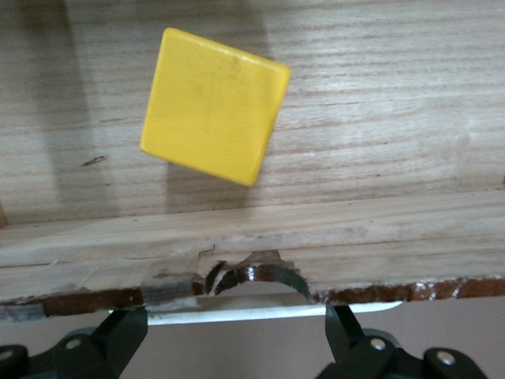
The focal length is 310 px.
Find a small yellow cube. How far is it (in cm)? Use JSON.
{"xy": [216, 98], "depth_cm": 11.4}
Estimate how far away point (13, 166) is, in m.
0.174
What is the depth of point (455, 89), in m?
0.163
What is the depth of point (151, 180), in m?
0.175
